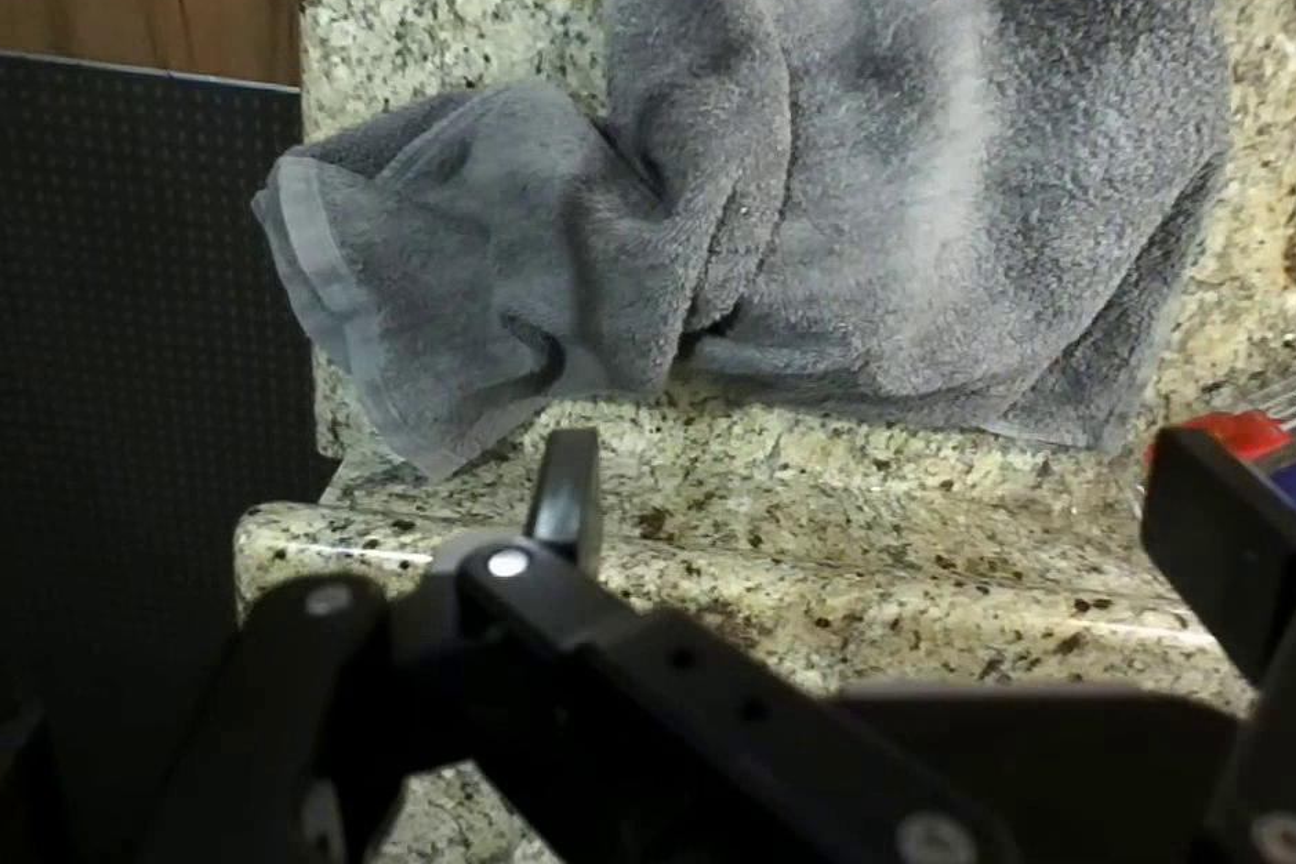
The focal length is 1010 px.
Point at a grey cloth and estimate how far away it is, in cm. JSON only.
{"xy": [878, 174], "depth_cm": 39.8}
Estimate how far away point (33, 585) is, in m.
1.694
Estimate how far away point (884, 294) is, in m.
0.388
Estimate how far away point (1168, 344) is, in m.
0.548
